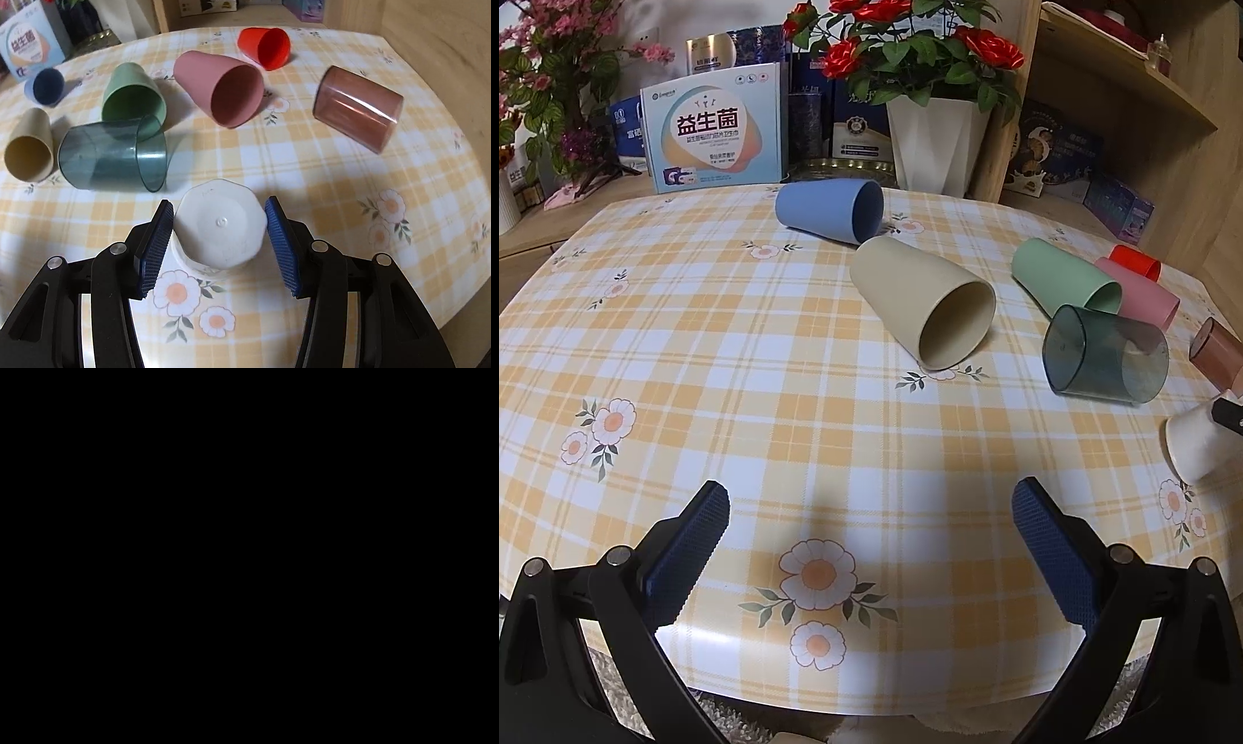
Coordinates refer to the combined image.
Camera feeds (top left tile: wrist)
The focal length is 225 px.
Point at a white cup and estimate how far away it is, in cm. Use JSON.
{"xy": [220, 230], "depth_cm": 10.2}
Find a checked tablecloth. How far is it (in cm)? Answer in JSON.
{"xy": [294, 164], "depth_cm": 20.9}
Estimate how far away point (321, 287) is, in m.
0.055
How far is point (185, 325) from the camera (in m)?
0.129
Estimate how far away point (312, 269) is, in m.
0.067
